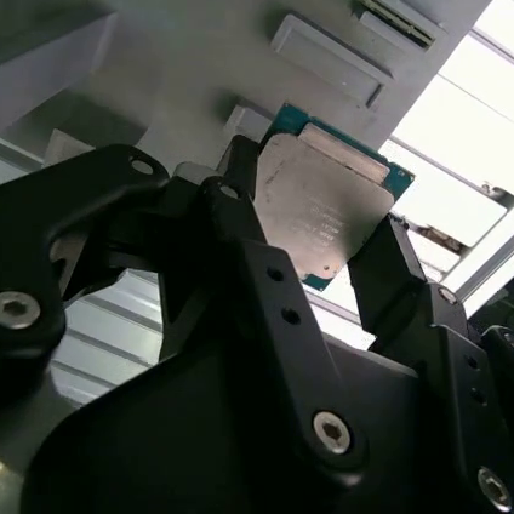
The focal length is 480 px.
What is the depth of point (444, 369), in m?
0.090
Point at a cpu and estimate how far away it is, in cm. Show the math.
Location: (326, 205)
Opposite edges: (259, 149), (369, 237)
Span in pixels = √((369 − 259)² + (237 − 149)²) = 141 px
Physical span ≈ 4.5 cm
Distance = focal length × physical span / span in pixels = 480 × 4.5 / 141 = 15.3 cm
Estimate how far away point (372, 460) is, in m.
0.070
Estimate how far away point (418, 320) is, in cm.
11.4
